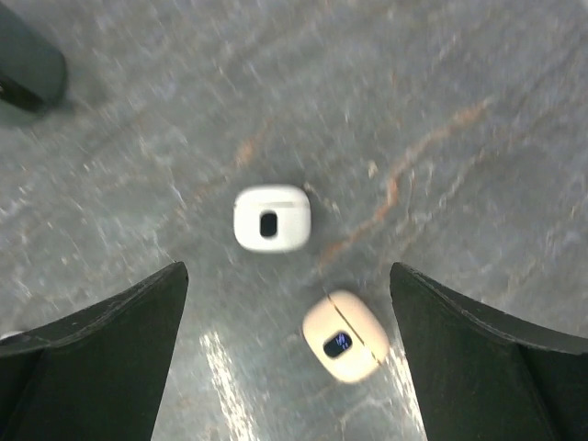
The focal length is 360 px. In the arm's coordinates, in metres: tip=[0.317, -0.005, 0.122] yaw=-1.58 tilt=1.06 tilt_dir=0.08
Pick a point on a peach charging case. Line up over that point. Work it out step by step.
Peach charging case: at (345, 336)
Going straight down, the gripper lands at: (313, 279)
Error right in the image ≈ 0.021 m
Error up in the image ≈ -0.037 m
Image right, in the arm's axes = (cos(yaw), sin(yaw)) = (cos(-1.58), sin(-1.58)) = (-0.009, -1.000)
Image up, in the arm's axes = (-sin(yaw), cos(yaw)) = (1.000, -0.009)
Move = error right × image right + error up × image up = 0.021 × (-0.009, -1.000) + (-0.037) × (1.000, -0.009) = (-0.037, -0.021) m
New position = tip + move = (0.317, -0.005) + (-0.037, -0.021) = (0.280, -0.026) m
Length of the move = √((-0.037)² + (-0.021)²) = 0.043 m
Lined up already (within 0.02 m)? 0.043 ≥ 0.02, so no
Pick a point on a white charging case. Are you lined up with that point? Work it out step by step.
White charging case: at (270, 219)
Going straight down, the gripper lands at: (313, 279)
Error right in the image ≈ -0.025 m
Error up in the image ≈ 0.039 m
Image right, in the arm's axes = (cos(yaw), sin(yaw)) = (cos(-1.58), sin(-1.58)) = (-0.009, -1.000)
Image up, in the arm's axes = (-sin(yaw), cos(yaw)) = (1.000, -0.009)
Move = error right × image right + error up × image up = -0.025 × (-0.009, -1.000) + 0.039 × (1.000, -0.009) = (0.039, 0.025) m
New position = tip + move = (0.317, -0.005) + (0.039, 0.025) = (0.356, 0.020) m
Length of the move = √(0.039² + 0.025²) = 0.046 m
Lined up (within 0.02 m)? 0.046 ≥ 0.02, so no
